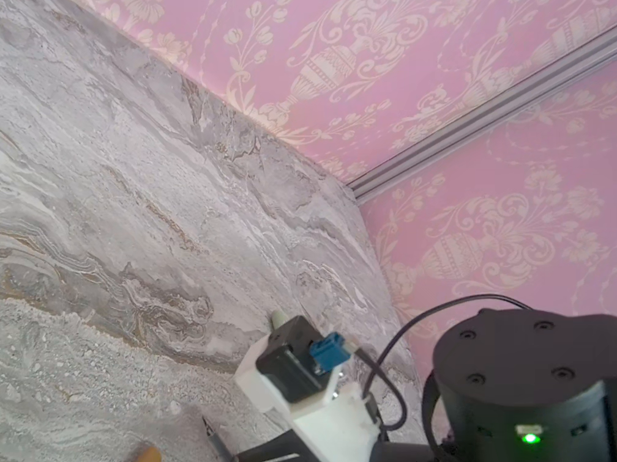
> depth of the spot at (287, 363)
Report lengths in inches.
8 in
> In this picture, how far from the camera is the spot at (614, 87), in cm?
82 cm
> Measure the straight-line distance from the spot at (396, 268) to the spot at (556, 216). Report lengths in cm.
25 cm
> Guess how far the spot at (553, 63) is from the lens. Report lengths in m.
0.84 m
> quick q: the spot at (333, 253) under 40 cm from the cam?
no
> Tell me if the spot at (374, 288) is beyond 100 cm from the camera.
no
